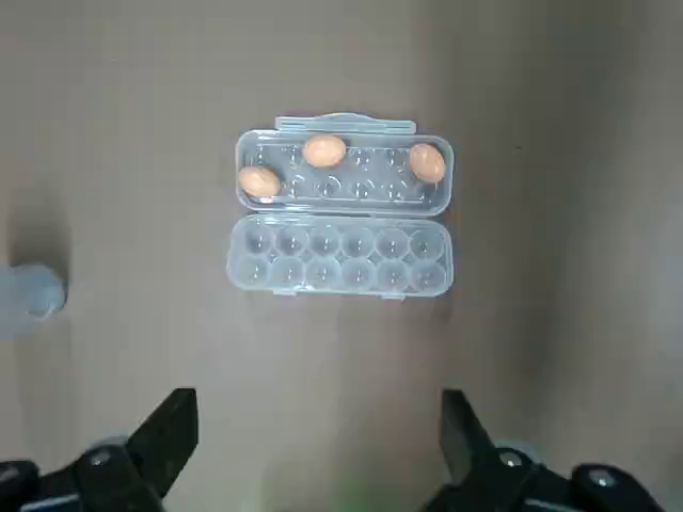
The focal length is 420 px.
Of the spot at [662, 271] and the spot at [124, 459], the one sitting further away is the spot at [662, 271].
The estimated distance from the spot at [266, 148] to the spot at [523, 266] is 0.410 m.
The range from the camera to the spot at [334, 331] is 0.627 m.
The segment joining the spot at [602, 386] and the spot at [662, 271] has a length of 0.193 m.
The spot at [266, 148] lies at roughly 0.588 m from the camera.
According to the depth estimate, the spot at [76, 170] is 0.603 m from the camera.
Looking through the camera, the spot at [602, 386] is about 0.629 m away.
